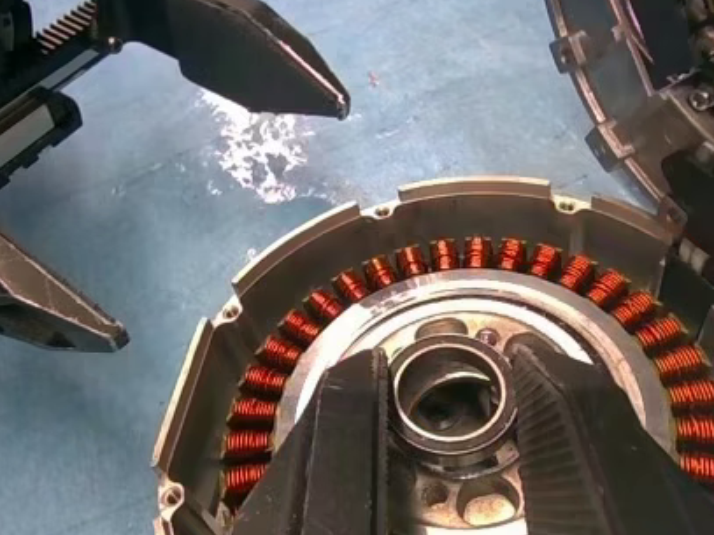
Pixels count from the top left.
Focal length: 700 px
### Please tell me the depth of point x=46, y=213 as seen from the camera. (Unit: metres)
Depth: 0.201 m.

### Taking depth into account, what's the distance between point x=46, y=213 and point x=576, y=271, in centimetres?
Best guess: 15.2 cm.

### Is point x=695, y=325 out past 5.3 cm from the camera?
Yes

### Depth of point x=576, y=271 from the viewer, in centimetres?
12.0 cm or so.

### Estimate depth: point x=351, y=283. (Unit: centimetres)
12.6 cm from the camera.

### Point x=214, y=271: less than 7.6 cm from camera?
No

